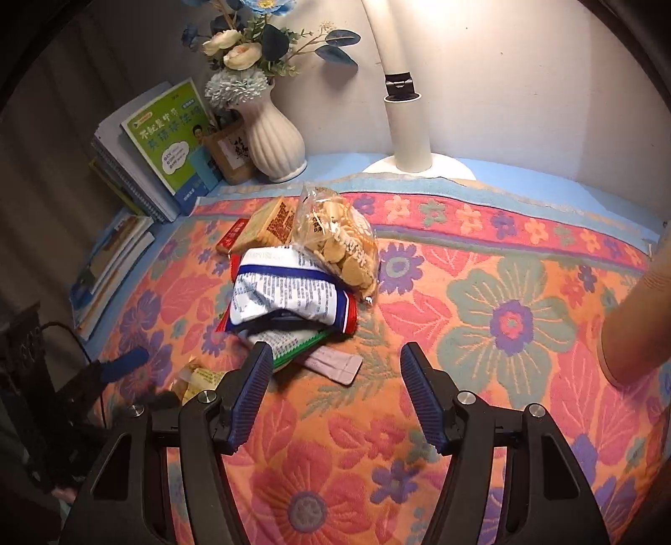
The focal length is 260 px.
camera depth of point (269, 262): 20 cm
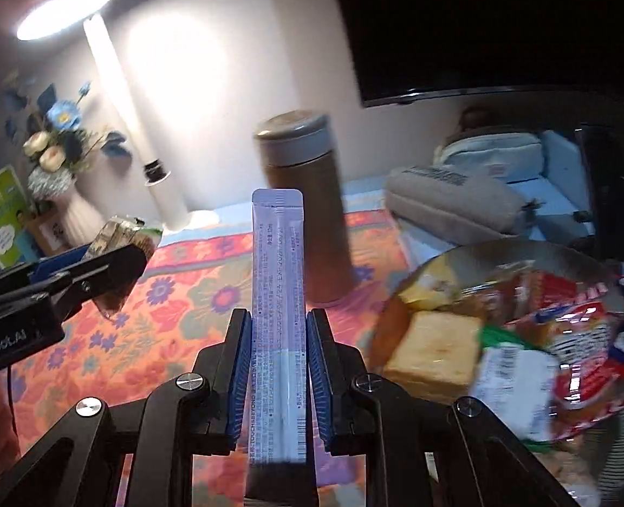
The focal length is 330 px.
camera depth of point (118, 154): 54 cm
